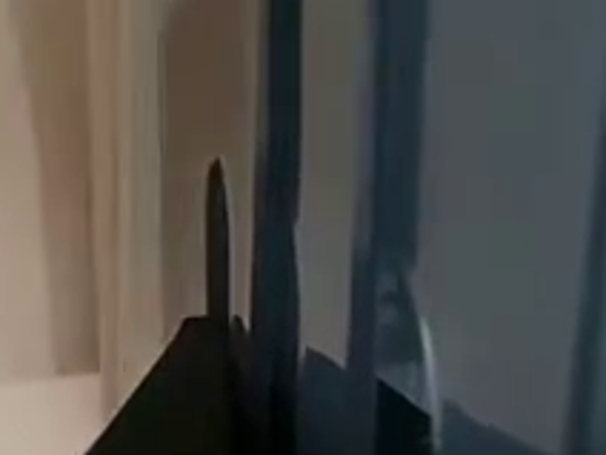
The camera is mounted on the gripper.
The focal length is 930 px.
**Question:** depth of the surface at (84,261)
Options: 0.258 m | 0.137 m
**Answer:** 0.258 m

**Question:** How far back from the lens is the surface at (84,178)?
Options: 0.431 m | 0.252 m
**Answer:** 0.252 m

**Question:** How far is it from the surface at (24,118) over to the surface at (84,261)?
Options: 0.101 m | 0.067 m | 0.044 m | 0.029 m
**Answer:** 0.044 m

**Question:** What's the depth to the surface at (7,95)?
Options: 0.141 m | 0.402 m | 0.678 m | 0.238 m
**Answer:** 0.238 m

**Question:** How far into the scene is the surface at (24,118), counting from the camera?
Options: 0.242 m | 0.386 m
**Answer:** 0.242 m

